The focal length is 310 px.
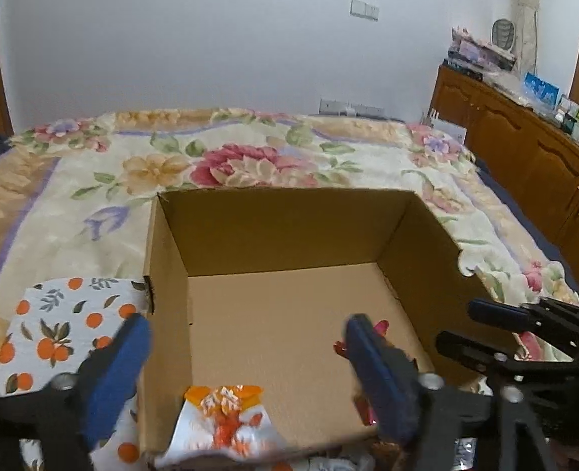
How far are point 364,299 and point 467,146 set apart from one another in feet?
5.255

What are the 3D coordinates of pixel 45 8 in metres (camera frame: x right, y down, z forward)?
(-1.149, -1.149, 0.839)

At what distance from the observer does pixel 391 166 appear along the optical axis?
76.5cm

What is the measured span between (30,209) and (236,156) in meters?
0.453

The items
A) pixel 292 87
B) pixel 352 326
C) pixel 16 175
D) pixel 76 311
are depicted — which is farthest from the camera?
pixel 292 87

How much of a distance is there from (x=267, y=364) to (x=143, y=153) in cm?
55.8

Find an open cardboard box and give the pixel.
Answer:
[282,224]

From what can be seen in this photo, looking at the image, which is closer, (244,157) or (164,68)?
(244,157)

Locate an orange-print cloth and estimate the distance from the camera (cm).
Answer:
[61, 330], 26.7 cm

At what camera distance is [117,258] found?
0.395 metres

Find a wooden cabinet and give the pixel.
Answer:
(528, 153)

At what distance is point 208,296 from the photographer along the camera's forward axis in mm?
351

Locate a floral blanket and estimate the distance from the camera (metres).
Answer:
(201, 153), 0.667 metres

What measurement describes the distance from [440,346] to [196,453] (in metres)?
0.156

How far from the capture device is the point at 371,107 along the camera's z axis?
174.9 centimetres

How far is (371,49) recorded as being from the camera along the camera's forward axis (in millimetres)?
1488

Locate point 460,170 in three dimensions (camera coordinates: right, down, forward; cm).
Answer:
(54.5, -20.2, 85.8)

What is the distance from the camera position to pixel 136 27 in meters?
1.116

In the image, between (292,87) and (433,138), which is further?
(292,87)

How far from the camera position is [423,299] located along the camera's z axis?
0.351 meters

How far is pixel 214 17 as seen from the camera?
1.205m
